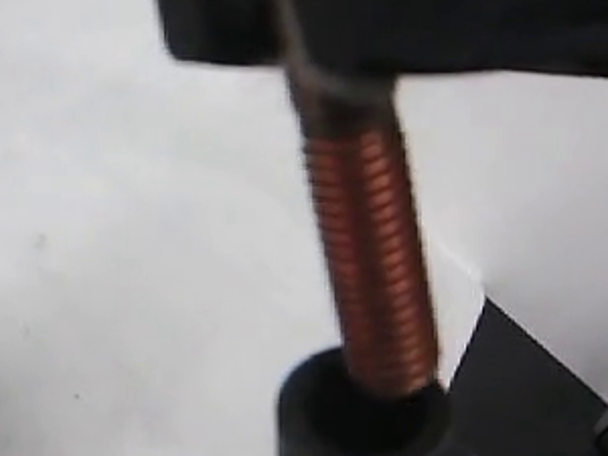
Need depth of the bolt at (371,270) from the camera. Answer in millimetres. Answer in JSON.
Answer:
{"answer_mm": 84}
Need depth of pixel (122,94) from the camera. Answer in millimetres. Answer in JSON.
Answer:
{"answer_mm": 656}
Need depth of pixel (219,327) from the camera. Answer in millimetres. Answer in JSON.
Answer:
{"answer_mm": 555}
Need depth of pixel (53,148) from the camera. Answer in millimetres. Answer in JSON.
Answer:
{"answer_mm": 576}
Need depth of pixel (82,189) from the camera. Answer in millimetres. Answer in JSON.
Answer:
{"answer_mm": 566}
